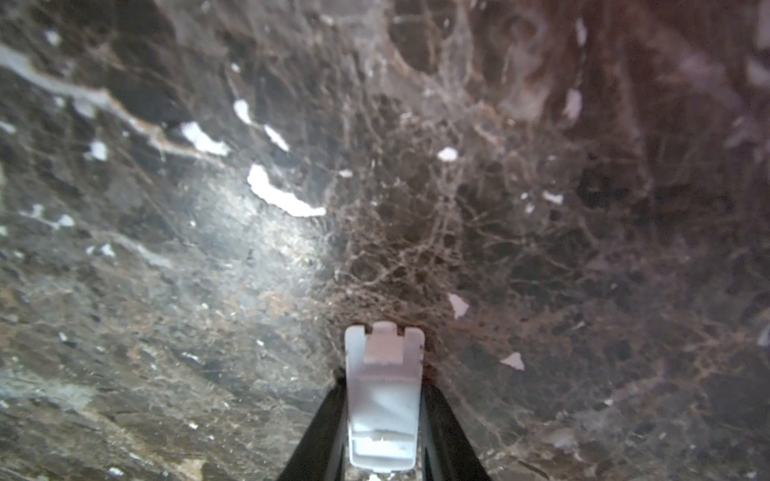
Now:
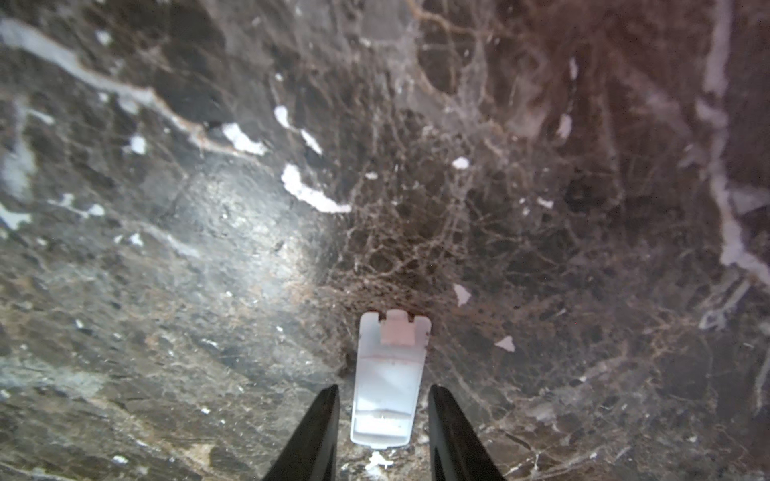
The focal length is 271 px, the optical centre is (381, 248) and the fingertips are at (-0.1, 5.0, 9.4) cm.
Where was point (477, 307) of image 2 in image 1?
[477, 320]
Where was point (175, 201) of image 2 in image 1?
[141, 208]
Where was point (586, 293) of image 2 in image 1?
[609, 303]
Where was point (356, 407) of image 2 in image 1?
[352, 428]
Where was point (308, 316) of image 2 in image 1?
[289, 330]
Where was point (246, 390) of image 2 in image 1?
[231, 406]
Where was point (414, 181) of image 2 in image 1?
[394, 178]
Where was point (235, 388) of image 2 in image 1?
[220, 404]
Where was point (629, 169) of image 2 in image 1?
[659, 152]
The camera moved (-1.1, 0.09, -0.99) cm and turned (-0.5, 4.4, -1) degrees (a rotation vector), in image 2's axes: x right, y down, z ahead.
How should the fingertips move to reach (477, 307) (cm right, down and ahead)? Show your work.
Match in image 1: (477, 320)
Lens distortion: small
Corrected for the turn = (477, 320) rotated by (0.5, -4.4, 1) degrees = (453, 317)
Shift in x = 453 - 477 = -24 px
Pixels from centre = 453 - 381 = 72 px
Depth = (focal length * move right - pixels from centre * move ahead) / shift = (271 * (-1.1) - 72 * (-0.99)) / (-24) = (-298.1 - (-71.28)) / (-24) = -226.82 / (-24) = 9.5 cm
Right of the camera ≈ 3.3 cm
Down from the camera ≈ 1.9 cm
Offset = (right, down, depth) - fingertips = (3.3, 1.9, 9.5) - (-0.1, 5.0, 9.4) = (3.4, -3.1, 0.1) cm
Between the fingers? no
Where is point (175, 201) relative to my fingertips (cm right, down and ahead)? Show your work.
Match in image 1: (141, 208)
Lens distortion: small
Corrected for the turn = (141, 208) rotated by (0.5, -4.4, 1) degrees = (102, 198)
Shift in x = 102 - 175 = -73 px
Pixels from centre = 102 - 381 = -279 px
Depth = (focal length * move right - pixels from centre * move ahead) / shift = (271 * (-1.1) - (-279) * (-0.99)) / (-73) = (-298.1 - 276.21) / (-73) = -574.31 / (-73) = 7.9 cm
Right of the camera = (x - centre x) * depth / focal length = (175 - 381) * 7.9 / 271 = -6.0 cm
Down from the camera = (y - centre y) * depth / focal length = (201 - 248) * 7.9 / 271 = -1.4 cm
Offset = (right, down, depth) - fingertips = (-6.0, -1.4, 7.9) - (-0.1, 5.0, 9.4) = (-5.9, -6.4, -1.5) cm
Between the fingers? no
